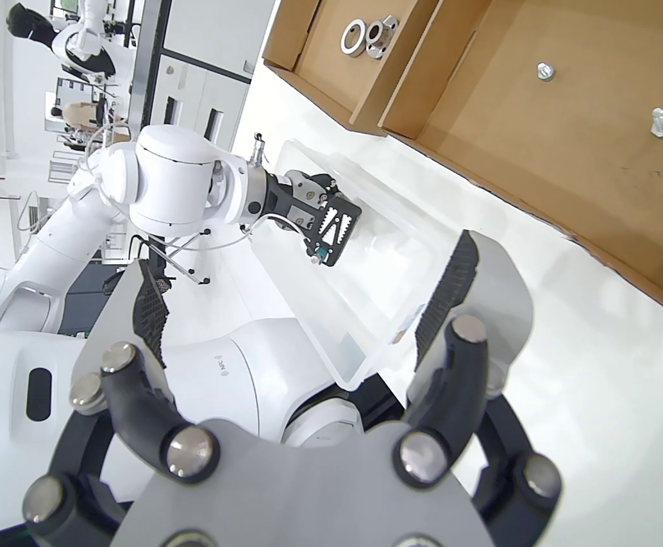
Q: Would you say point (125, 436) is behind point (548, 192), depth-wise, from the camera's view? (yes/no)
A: no
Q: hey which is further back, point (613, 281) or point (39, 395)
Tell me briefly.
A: I think point (39, 395).
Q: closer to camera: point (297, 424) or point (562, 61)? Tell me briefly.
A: The closer one is point (562, 61).
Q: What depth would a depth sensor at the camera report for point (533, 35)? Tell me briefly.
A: Maybe 277 mm.
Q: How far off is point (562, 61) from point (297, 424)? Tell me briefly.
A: I'd say 547 mm.
